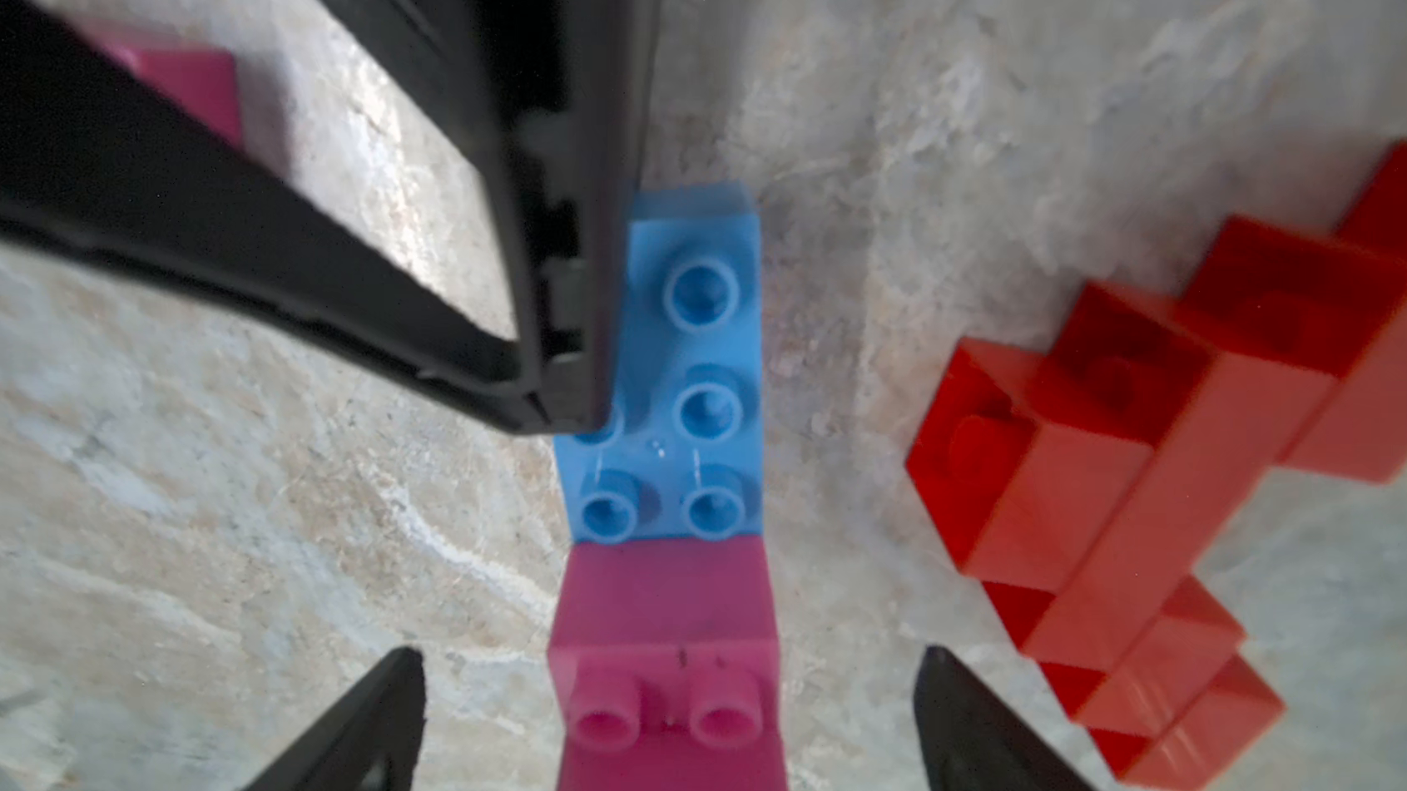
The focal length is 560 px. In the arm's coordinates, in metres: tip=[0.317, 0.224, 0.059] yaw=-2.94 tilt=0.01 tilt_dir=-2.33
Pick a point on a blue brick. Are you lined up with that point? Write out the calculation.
Blue brick: at (666, 473)
Spot straight below the gripper: (685, 678)
Offset right in the picture ~ -0.004 m
Offset up in the picture ~ 0.035 m
Picture right, in the arm's axes = (cos(yaw), sin(yaw)) = (cos(-2.94), sin(-2.94)) = (-0.980, -0.200)
Picture up, in the arm's axes = (-sin(yaw), cos(yaw)) = (0.200, -0.980)
Move = offset right * picture right + offset up * picture up = -0.004 * (-0.980, -0.200) + 0.035 * (0.200, -0.980) = (0.011, -0.034) m
New position = tip + move = (0.317, 0.224) + (0.011, -0.034) = (0.328, 0.190) m
Length of the move = sqrt(0.011**2 + (-0.034)**2) = 0.036 m
Lined up (within 0.02 m)? 0.036 >= 0.02, so no
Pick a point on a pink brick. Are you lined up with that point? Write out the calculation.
Pink brick: at (666, 646)
Spot straight below the gripper: (685, 678)
Offset right in the picture ~ -0.003 m
Offset up in the picture ~ 0.020 m
Picture right, in the arm's axes = (cos(yaw), sin(yaw)) = (cos(-2.94), sin(-2.94)) = (-0.980, -0.200)
Picture up, in the arm's axes = (-sin(yaw), cos(yaw)) = (0.200, -0.980)
Move = offset right * picture right + offset up * picture up = -0.003 * (-0.980, -0.200) + 0.020 * (0.200, -0.980) = (0.007, -0.019) m
New position = tip + move = (0.317, 0.224) + (0.007, -0.019) = (0.324, 0.205) m
Length of the move = sqrt(0.007**2 + (-0.019)**2) = 0.02025 m
Lined up (within 0.02 m)? 0.02025 >= 0.02, so no
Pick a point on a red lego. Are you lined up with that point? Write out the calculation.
Red lego: at (1027, 463)
Spot straight below the gripper: (685, 678)
Offset right in the picture ~ 0.055 m
Offset up in the picture ~ 0.033 m
Picture right, in the arm's axes = (cos(yaw), sin(yaw)) = (cos(-2.94), sin(-2.94)) = (-0.980, -0.200)
Picture up, in the arm's axes = (-sin(yaw), cos(yaw)) = (0.200, -0.980)
Move = offset right * picture right + offset up * picture up = 0.055 * (-0.980, -0.200) + 0.033 * (0.200, -0.980) = (-0.047, -0.043) m
New position = tip + move = (0.317, 0.224) + (-0.047, -0.043) = (0.270, 0.181) m
Length of the move = sqrt((-0.047)**2 + (-0.043)**2) = 0.064 m
Lined up (within 0.02 m)? 0.064 >= 0.02, so no
